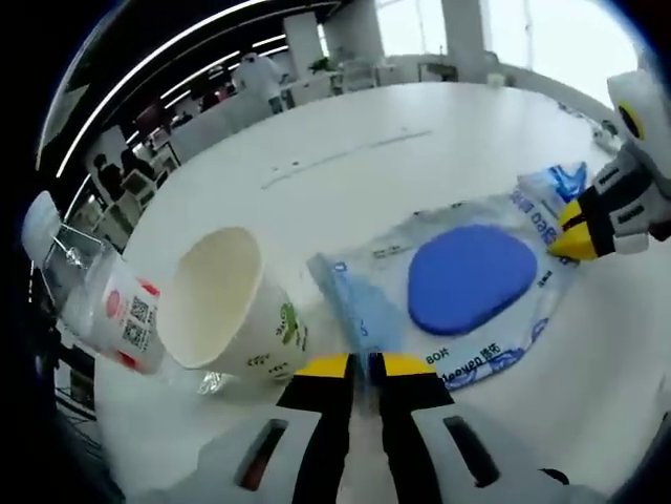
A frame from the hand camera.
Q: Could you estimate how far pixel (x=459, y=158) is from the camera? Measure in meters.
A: 0.255 m
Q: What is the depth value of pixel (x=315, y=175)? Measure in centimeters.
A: 27.7 cm
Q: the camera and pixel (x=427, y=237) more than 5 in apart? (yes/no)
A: yes
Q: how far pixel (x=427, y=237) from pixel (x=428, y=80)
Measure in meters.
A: 3.077 m
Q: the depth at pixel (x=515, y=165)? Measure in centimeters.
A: 23.4 cm
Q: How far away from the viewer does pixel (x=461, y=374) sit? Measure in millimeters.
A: 103 mm
